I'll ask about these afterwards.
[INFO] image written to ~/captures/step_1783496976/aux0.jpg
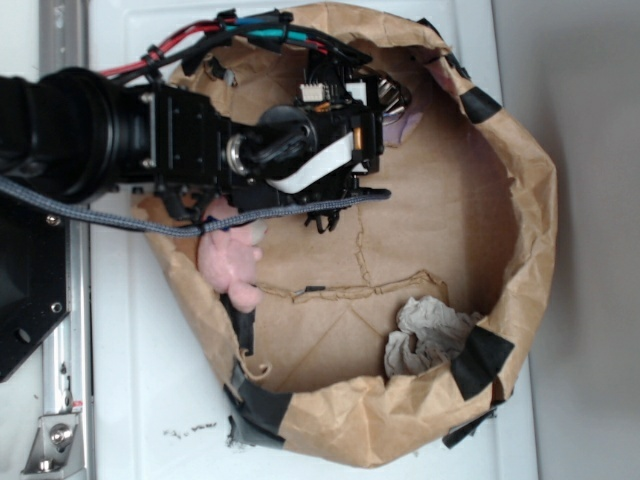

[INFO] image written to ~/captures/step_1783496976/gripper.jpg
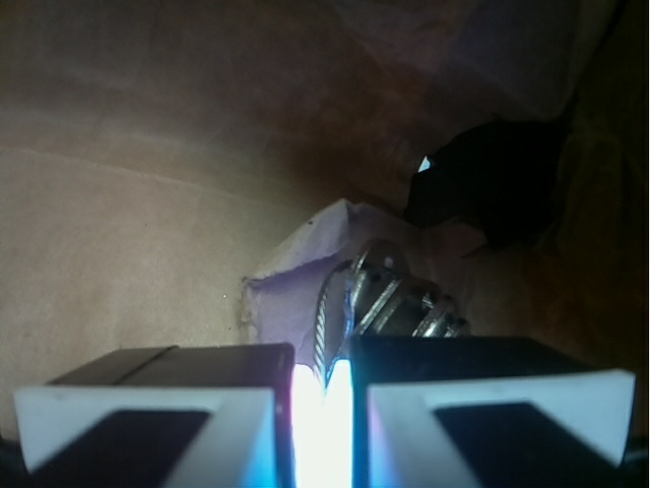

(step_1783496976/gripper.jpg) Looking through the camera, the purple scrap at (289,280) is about 7 centimetres away.
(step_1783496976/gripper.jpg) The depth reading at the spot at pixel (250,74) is 9 centimetres.
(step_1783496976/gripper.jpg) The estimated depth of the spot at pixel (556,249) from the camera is 7 centimetres.
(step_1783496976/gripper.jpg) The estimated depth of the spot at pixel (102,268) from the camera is 7 centimetres.
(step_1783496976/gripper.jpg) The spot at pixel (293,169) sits 10 centimetres from the camera.
